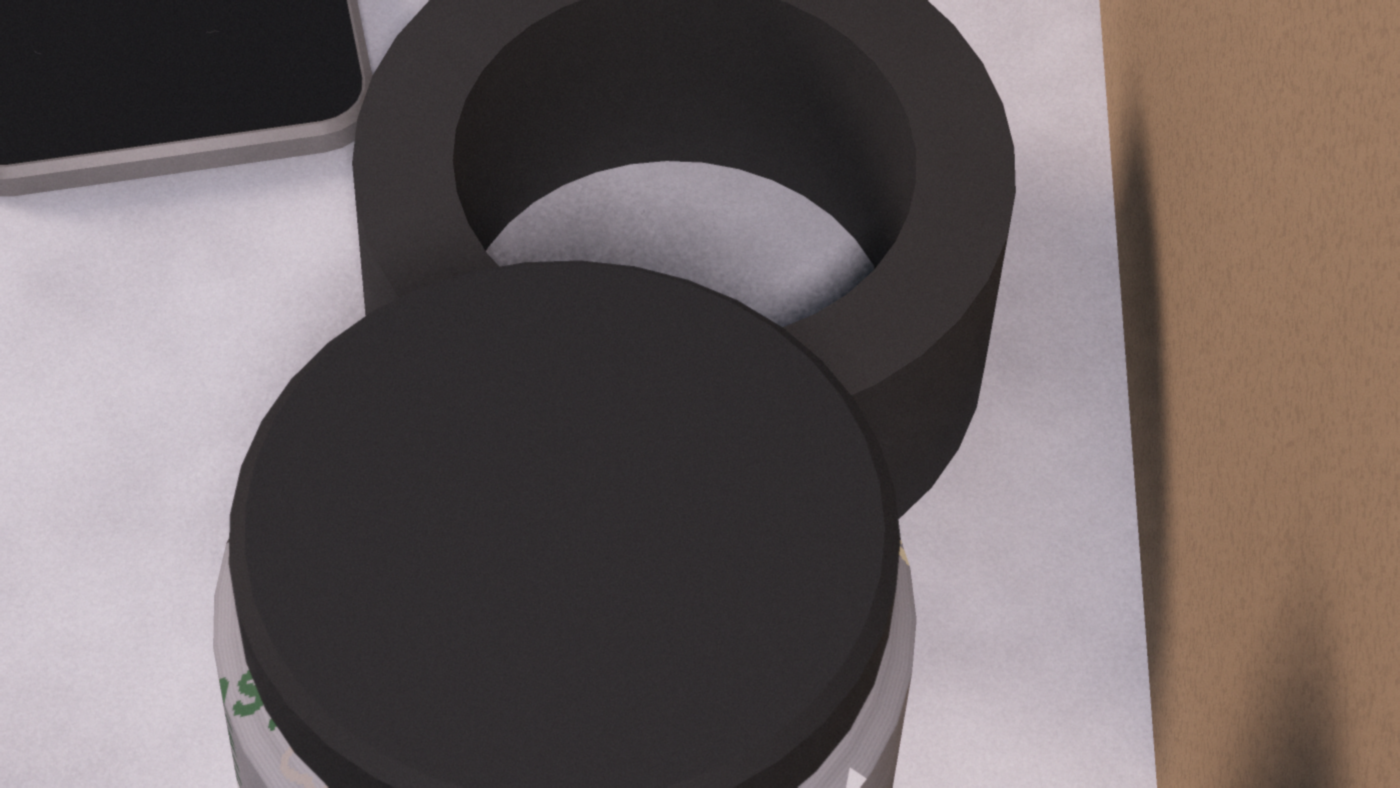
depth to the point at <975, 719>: 529 millimetres
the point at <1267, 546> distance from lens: 437 millimetres
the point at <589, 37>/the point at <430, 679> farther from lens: The point at <589, 37>
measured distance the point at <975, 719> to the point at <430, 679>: 182 millimetres
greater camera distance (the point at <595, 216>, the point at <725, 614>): The point at <595, 216>
